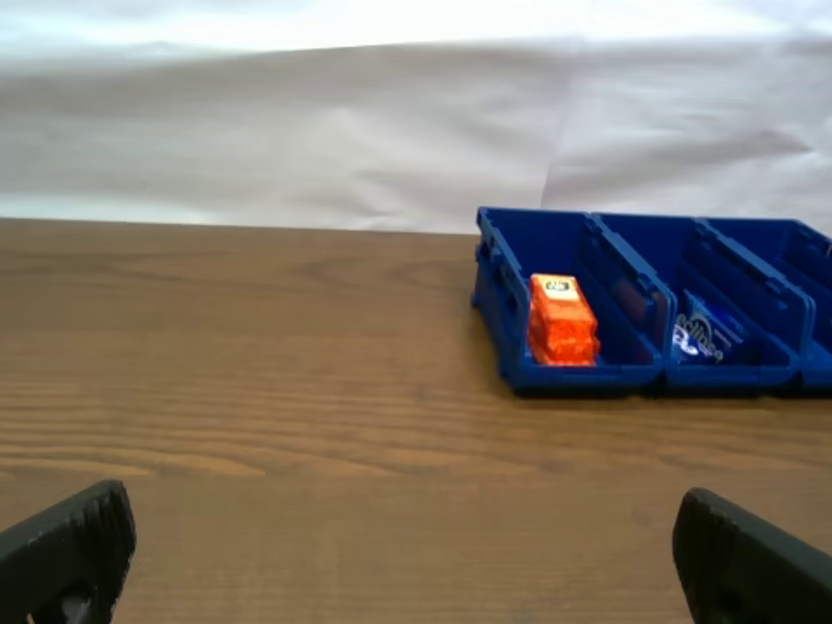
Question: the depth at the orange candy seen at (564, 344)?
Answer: 0.406 metres

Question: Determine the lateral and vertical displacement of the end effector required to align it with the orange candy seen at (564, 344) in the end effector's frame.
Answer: right: 0.106 metres, down: 0.127 metres

